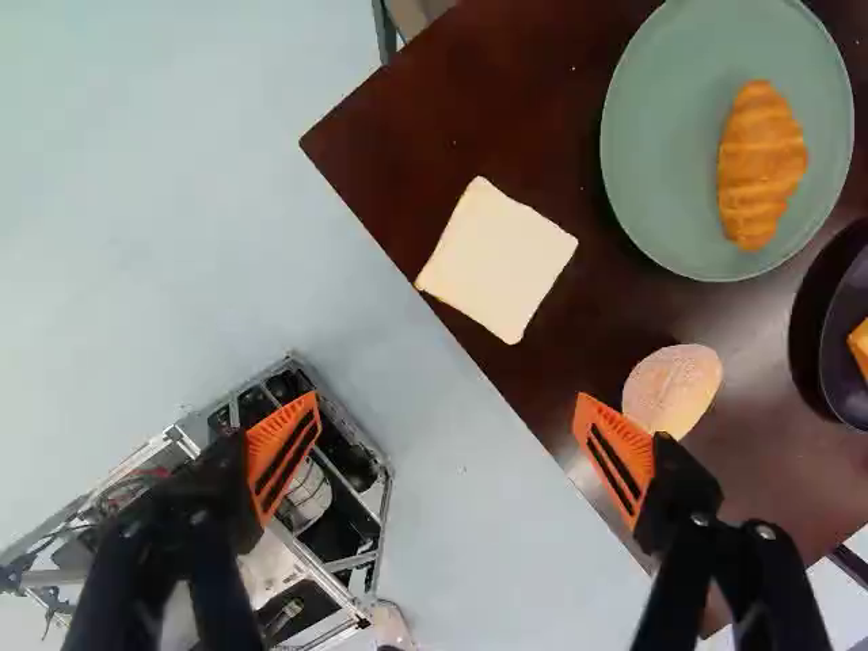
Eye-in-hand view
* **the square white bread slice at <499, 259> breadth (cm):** 11.1
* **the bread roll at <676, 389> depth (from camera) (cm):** 28.9
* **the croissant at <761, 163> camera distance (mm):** 261
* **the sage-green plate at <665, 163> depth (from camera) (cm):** 29.2
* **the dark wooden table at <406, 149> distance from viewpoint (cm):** 28.7
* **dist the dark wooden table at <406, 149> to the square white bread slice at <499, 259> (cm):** 12.9
